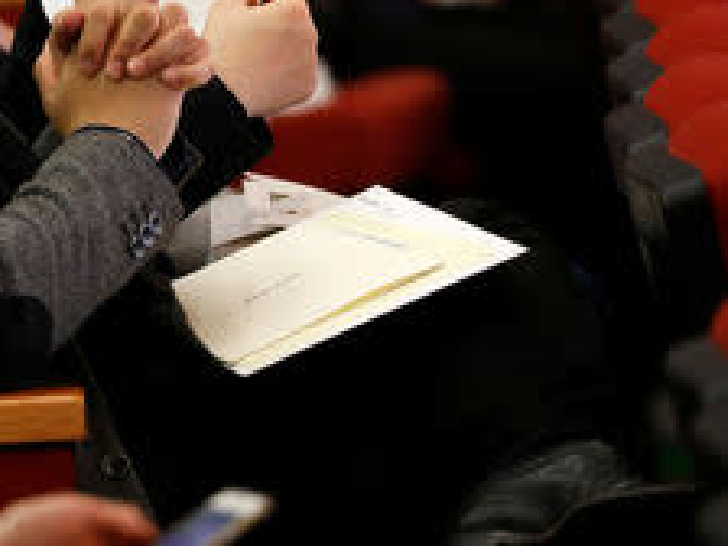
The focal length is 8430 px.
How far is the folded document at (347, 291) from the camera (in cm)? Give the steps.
Endpoints: (201, 346), (477, 225)
True span ≈ 31.5 cm
Apparent span = √((477 - 201)² + (346 - 225)²) = 301 px
Depth = focal length × true span / apparent span = 8430 × 31.5 / 301 = 882.2 cm
